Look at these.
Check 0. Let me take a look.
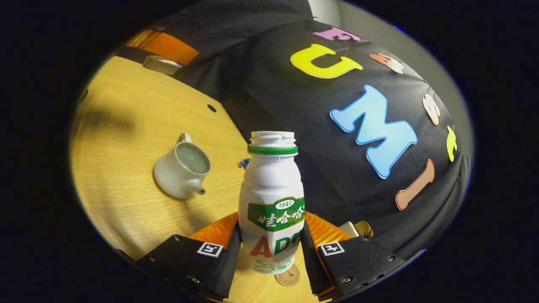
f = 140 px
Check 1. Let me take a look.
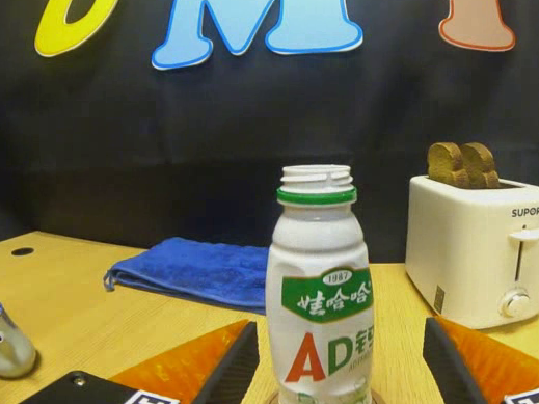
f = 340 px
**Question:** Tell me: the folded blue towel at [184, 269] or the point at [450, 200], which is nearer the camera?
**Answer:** point at [450, 200]

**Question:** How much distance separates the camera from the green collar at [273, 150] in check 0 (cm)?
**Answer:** 8.3

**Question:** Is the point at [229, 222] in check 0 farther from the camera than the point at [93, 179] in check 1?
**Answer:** No.

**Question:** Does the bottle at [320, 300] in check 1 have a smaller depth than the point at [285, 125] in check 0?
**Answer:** Yes.

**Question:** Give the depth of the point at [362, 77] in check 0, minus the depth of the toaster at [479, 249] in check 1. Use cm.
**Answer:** 15.6

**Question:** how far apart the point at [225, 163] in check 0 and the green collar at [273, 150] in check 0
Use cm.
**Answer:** 34.1

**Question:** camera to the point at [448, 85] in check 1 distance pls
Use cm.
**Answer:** 42.0

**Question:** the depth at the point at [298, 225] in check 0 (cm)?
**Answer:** 9.4

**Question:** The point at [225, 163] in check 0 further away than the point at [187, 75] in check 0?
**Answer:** No.

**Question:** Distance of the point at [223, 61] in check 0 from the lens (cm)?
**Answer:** 55.9

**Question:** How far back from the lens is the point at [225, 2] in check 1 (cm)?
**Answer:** 46.2

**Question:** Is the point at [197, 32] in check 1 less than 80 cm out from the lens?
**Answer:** Yes.

